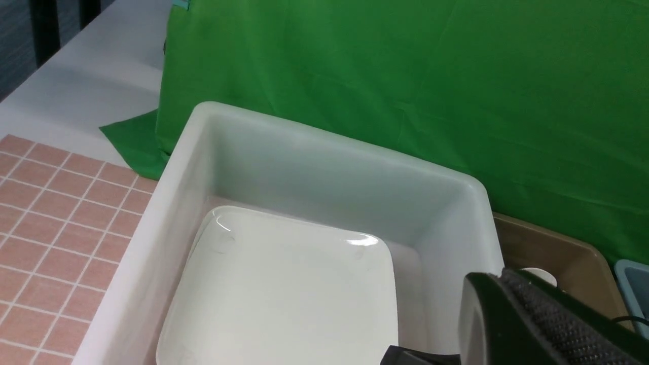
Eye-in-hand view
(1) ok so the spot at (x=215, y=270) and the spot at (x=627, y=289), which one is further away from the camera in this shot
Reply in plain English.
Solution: The spot at (x=627, y=289) is the more distant one.
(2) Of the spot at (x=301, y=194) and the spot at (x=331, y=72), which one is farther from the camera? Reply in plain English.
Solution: The spot at (x=301, y=194).
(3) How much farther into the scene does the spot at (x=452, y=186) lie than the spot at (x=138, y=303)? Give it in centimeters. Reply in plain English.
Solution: That's about 21.3 centimetres.
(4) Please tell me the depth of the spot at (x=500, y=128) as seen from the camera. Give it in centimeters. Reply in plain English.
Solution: The camera is 59.1 centimetres from the spot at (x=500, y=128).
